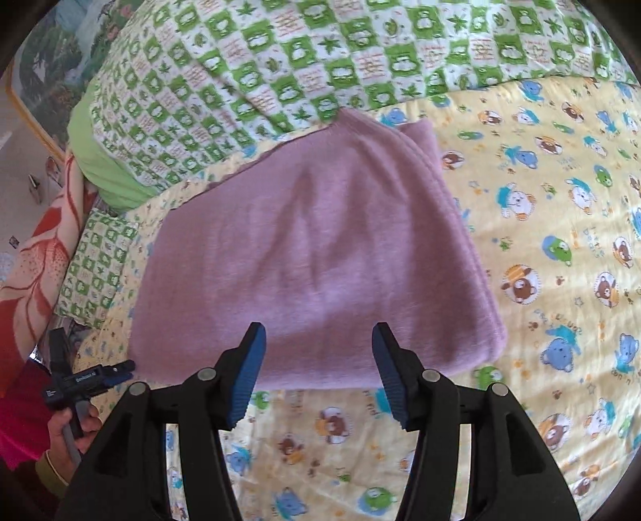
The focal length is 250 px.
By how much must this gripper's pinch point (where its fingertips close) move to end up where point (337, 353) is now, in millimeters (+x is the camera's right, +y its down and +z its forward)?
(14, 34, 56)

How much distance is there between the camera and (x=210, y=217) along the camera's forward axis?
0.322 metres

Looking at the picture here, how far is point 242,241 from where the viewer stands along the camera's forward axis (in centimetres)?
26.3

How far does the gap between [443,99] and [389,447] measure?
0.360m

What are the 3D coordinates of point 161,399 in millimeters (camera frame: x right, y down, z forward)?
(-54, 47, 63)

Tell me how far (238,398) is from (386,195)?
0.594 ft

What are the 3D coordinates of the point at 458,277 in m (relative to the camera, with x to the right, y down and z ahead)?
(0.090, 0.009, 0.141)

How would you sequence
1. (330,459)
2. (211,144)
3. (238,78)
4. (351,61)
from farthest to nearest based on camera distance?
(211,144) > (238,78) > (351,61) > (330,459)

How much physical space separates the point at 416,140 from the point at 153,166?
53.7 centimetres

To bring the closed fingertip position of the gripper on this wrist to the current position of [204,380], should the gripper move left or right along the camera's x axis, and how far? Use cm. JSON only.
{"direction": "left", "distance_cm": 4.0}

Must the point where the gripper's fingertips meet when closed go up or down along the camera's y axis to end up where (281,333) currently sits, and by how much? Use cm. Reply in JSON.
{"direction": "down", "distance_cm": 2.5}

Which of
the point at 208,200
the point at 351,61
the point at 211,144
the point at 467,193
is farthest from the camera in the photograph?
the point at 211,144

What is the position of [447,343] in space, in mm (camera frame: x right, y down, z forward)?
(82, 51, 136)

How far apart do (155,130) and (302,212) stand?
1.267 ft

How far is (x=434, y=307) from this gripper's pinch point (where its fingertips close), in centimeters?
7.9

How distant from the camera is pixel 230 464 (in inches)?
7.19

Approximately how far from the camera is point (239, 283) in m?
0.244

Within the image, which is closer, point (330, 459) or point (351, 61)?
point (330, 459)

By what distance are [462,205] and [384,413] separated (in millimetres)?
177

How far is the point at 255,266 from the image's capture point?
0.241 meters

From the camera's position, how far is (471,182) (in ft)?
0.583

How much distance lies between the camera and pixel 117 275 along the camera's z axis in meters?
0.514

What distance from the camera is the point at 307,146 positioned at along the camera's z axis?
0.921ft

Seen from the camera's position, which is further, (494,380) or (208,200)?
(208,200)

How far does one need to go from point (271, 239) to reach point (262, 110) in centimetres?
22.2

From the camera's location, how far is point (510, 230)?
0.493 ft
